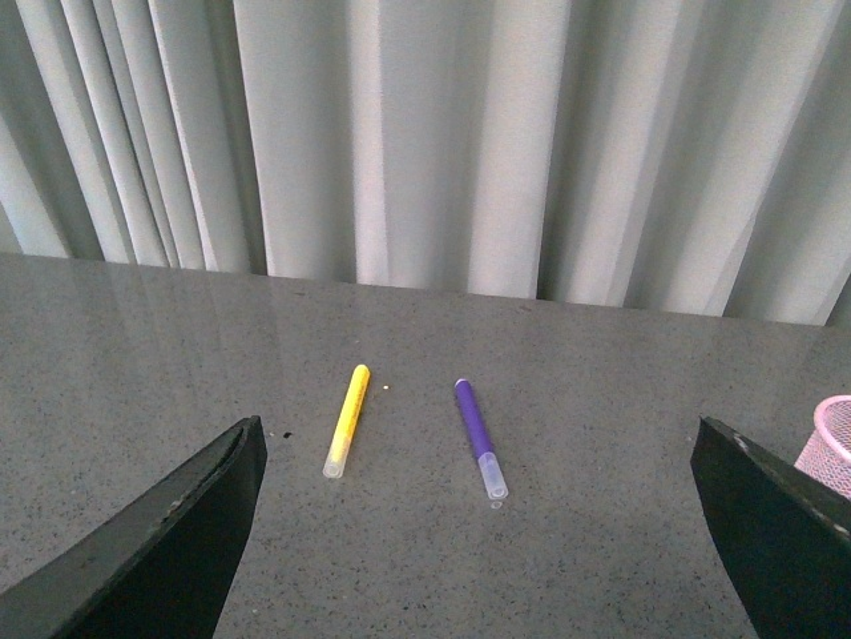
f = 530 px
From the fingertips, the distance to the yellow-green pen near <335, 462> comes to 13.3 inches.
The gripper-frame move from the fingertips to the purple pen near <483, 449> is 1.5 inches right, 9.1 inches down and 9.7 inches forward.
